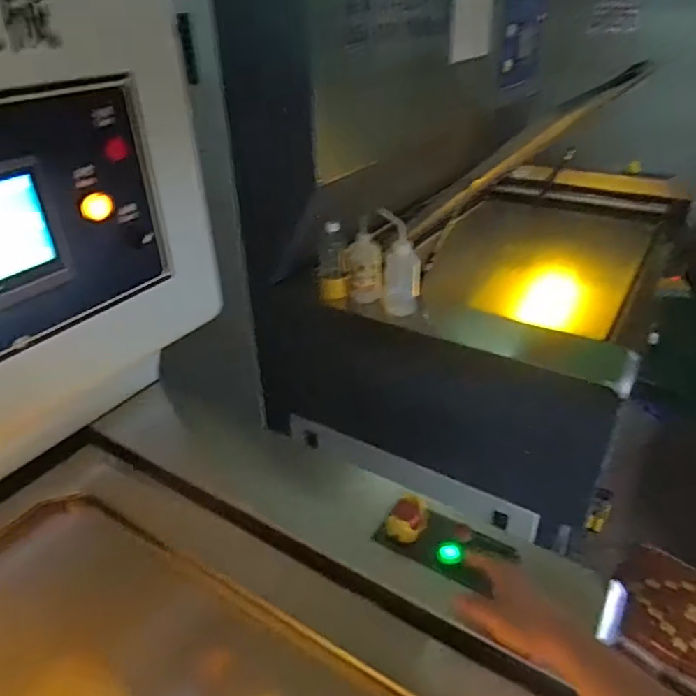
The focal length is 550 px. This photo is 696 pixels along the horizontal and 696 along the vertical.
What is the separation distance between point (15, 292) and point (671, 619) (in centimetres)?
139.1

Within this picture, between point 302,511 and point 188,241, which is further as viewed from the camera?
point 302,511

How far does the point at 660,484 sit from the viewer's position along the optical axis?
1.921m

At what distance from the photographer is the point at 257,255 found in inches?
61.00

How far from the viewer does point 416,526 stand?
77.0 cm

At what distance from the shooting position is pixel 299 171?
1.446m

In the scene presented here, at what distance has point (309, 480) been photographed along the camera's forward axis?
1.705 metres

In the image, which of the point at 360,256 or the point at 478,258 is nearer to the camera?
the point at 360,256

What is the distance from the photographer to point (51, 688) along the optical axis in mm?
885

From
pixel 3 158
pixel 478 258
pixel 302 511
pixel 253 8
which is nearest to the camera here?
pixel 3 158

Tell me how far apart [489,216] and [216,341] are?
3.760 ft

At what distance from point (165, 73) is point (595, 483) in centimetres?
114.8

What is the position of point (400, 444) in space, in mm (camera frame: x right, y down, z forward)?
(151, 278, 1588)

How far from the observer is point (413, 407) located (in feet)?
5.016

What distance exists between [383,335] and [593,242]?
97.2 centimetres

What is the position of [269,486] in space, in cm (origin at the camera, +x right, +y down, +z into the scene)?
(-24.7, 43.4, 173.8)

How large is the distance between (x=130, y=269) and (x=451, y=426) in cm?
99.9

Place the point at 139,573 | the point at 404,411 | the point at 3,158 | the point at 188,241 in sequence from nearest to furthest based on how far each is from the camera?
the point at 3,158 < the point at 188,241 < the point at 139,573 < the point at 404,411

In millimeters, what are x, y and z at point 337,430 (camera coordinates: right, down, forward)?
(-33, 250, 1673)

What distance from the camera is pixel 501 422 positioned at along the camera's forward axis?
1359 mm

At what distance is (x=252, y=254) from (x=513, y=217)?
1.084 metres

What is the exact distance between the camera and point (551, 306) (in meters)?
2.058

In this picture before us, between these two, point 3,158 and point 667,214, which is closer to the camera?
point 3,158
